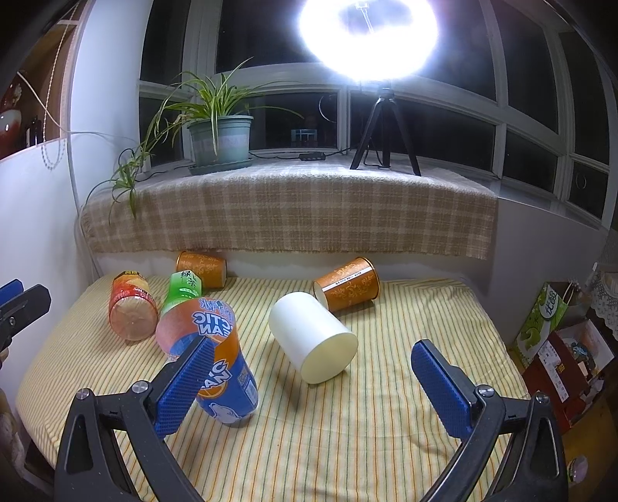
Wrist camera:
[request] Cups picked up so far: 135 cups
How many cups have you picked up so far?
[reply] I have picked up 135 cups so far.
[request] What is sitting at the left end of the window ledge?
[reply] It is a potted plant with long, thin green leaves.
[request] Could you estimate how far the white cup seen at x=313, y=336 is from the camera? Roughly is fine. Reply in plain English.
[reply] Roughly 23 centimetres.
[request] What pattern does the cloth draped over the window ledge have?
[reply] A checked plaid pattern
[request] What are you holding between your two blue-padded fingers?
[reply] I'm not holding anything; there is nothing gripped between the fingers.
